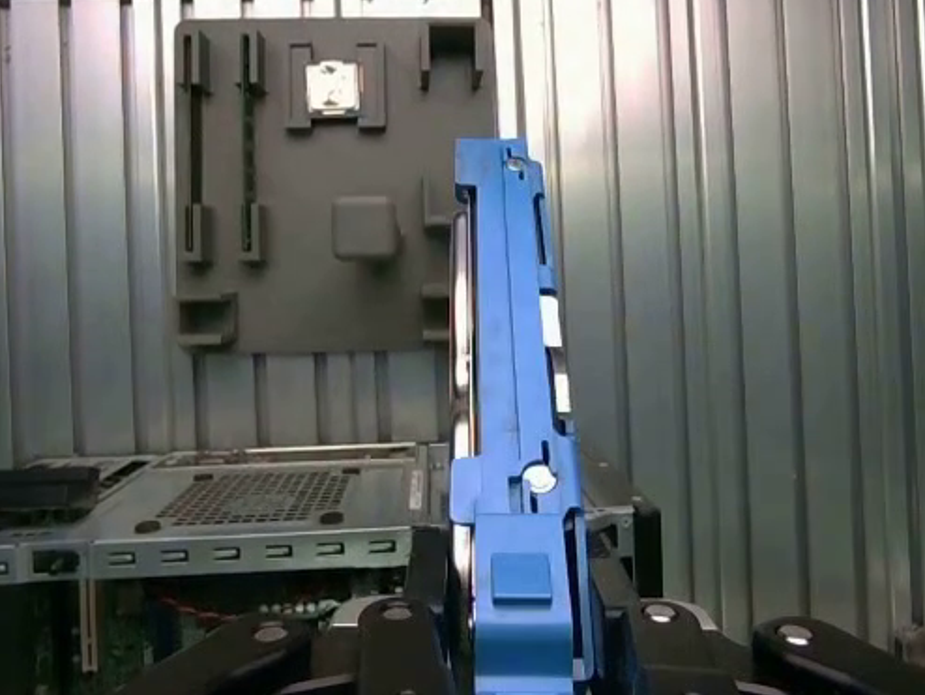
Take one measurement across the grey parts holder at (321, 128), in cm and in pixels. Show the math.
Physical span ≈ 21.4 cm
Edge pixels: (335, 21), (335, 351)
Span in pixels = 351 - 21 = 330 px
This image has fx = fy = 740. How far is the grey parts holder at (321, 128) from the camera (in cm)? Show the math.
Depth = focal length * physical span / span in pixels = 740 * 21.4 / 330 = 48.0 cm
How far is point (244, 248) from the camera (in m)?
0.46
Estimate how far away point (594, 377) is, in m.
0.49
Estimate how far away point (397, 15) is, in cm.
49.1
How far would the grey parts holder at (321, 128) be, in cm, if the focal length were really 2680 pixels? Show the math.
Depth = focal length * physical span / span in pixels = 2680 * 21.4 / 330 = 173.8 cm
